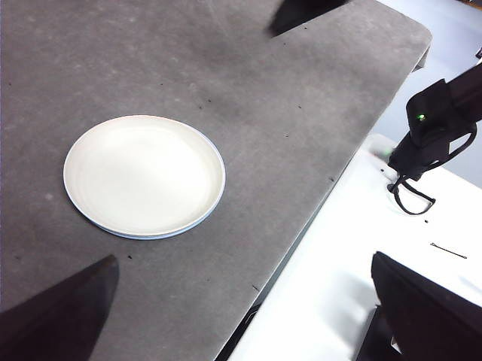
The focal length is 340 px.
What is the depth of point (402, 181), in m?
0.554
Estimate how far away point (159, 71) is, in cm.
61.4
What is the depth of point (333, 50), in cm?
75.3
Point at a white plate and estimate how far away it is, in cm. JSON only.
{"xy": [144, 176], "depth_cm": 48.6}
